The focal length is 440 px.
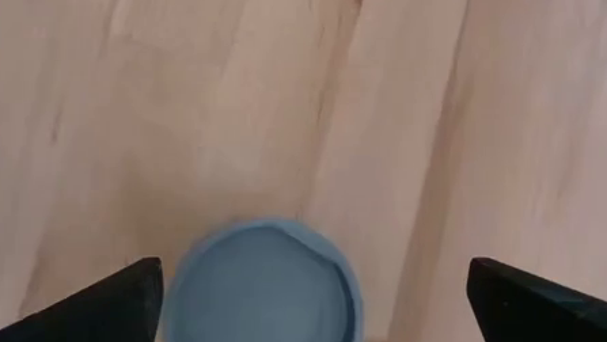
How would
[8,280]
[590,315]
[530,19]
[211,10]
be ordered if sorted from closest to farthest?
1. [590,315]
2. [8,280]
3. [211,10]
4. [530,19]

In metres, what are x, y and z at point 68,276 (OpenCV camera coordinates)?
(-0.083, 0.037, 0.148)

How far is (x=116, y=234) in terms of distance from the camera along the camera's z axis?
6.04 inches

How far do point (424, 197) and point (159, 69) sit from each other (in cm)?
11.6

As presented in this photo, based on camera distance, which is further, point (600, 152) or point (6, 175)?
point (600, 152)

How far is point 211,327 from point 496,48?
16.5 centimetres

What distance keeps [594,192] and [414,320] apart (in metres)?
0.104

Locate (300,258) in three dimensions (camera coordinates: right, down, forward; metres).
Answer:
(-0.001, 0.029, 0.143)

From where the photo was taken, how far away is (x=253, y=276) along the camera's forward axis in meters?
0.139

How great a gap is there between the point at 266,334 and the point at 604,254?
0.162 m

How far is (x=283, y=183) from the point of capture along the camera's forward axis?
6.68 inches

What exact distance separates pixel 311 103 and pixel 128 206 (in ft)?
0.261

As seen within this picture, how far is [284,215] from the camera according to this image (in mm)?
168

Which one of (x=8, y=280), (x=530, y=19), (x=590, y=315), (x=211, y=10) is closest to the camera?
(x=590, y=315)

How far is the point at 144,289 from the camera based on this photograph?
0.295 feet

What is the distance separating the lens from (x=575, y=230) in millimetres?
199

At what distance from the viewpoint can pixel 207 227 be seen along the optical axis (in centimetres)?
16.1

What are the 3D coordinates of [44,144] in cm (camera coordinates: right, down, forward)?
(-9.2, -0.9, 15.1)

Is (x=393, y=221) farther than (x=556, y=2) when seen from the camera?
No

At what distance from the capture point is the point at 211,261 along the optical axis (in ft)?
0.447

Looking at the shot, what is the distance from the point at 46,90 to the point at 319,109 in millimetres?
100

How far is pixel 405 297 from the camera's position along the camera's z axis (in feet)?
0.580

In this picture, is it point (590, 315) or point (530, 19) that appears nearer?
point (590, 315)
